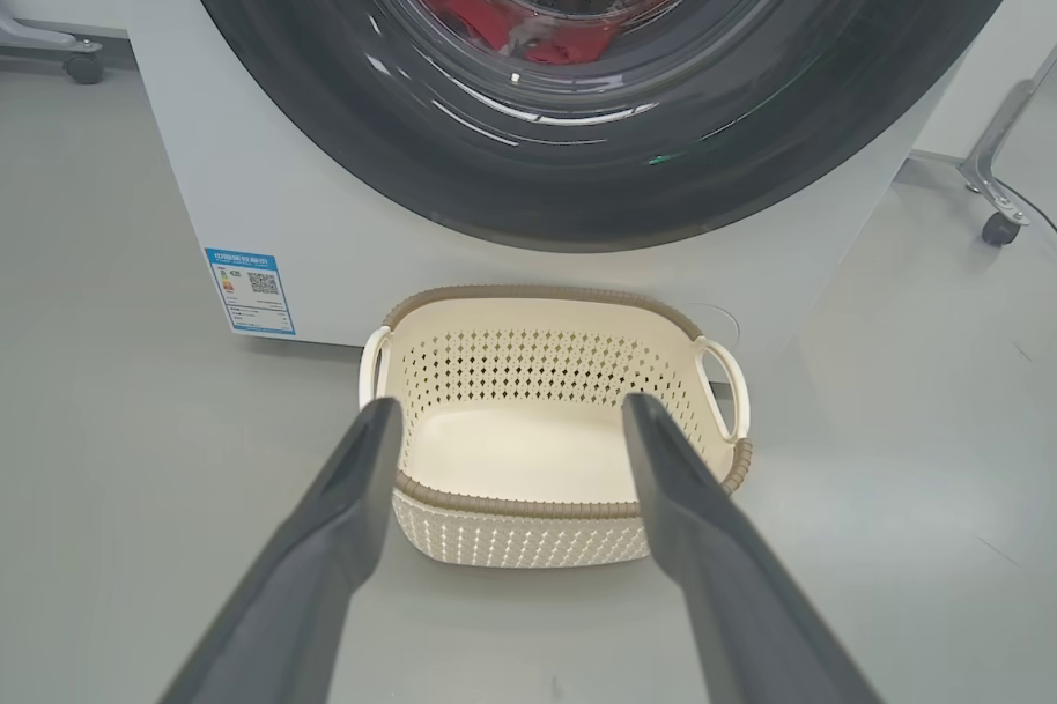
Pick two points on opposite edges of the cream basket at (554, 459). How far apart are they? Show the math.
Physical span ≈ 19.9 cm
Edge pixels: (554, 288), (554, 567)
Apparent span = 567 - 288 = 279 px
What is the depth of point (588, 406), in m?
0.50
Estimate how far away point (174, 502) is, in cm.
42.2
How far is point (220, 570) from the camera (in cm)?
39.6
